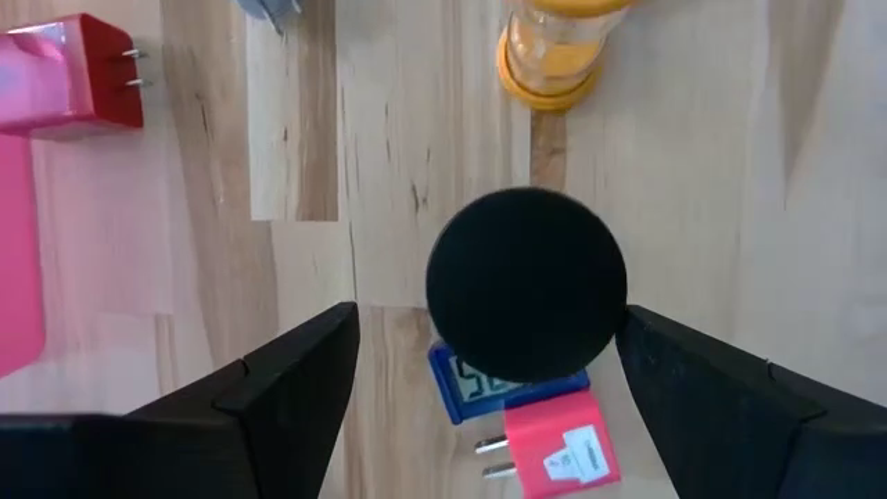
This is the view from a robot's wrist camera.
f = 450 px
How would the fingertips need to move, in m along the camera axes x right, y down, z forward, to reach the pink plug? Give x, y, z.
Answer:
(0.033, 0.055, 0.063)
